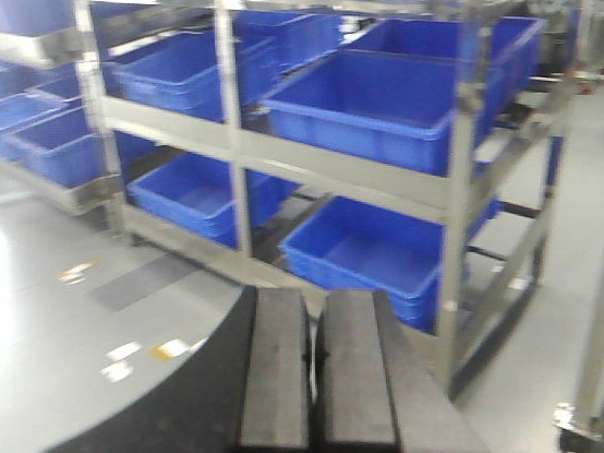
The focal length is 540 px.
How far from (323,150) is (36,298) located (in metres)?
1.179

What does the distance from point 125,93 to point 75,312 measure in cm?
71.9

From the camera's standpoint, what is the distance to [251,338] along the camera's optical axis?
0.306ft

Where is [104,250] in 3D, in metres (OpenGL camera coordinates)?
(-0.762, -0.092, -2.088)

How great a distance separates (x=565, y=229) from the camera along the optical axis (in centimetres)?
198.4

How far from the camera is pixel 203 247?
5.887 ft

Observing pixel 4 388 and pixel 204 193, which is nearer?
pixel 4 388

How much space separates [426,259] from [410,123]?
39.0 cm

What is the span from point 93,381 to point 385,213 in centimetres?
90.7

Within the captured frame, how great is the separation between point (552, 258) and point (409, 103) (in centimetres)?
74.4

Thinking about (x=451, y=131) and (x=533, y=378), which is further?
(x=533, y=378)

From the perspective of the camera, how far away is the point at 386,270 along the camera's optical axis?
1.429m

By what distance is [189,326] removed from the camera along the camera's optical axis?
1672 millimetres

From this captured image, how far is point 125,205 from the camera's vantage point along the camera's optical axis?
1969 mm

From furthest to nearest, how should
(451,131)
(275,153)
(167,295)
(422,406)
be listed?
(167,295) > (275,153) > (451,131) > (422,406)

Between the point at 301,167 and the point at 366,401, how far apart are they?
49.26 inches

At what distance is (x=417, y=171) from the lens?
1106 millimetres

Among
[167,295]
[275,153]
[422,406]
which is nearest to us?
[422,406]

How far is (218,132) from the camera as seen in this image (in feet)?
4.942

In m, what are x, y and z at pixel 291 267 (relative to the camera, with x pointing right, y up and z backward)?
(-0.030, -0.116, -1.519)

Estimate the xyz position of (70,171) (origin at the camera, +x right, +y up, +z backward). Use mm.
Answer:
(-881, 208, -2052)

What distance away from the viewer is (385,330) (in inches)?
3.85
